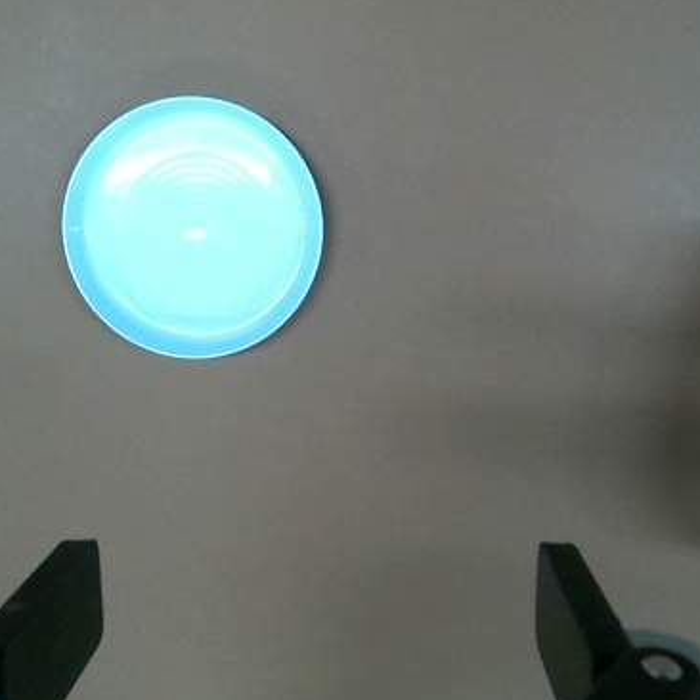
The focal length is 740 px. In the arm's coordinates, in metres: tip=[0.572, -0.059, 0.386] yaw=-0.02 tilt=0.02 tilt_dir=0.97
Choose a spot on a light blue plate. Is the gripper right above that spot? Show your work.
Light blue plate: at (192, 211)
Where the gripper would land: (348, 349)
Gap right in the image ≈ -0.111 m
Gap up in the image ≈ 0.104 m
Image right, in the arm's axes = (cos(yaw), sin(yaw)) = (cos(-0.02), sin(-0.02)) = (1.000, -0.020)
Image up, in the arm's axes = (-sin(yaw), cos(yaw)) = (0.020, 1.000)
Move = gap right × image right + gap up × image up = -0.111 × (1.000, -0.020) + 0.104 × (0.020, 1.000) = (-0.109, 0.106) m
Goal = tip + move = (0.572, -0.059) + (-0.109, 0.106) = (0.463, 0.047) m
Length of the move = √((-0.109)² + 0.106²) = 0.152 m
Lined up (within 0.02 m)? 0.152 ≥ 0.02, so no
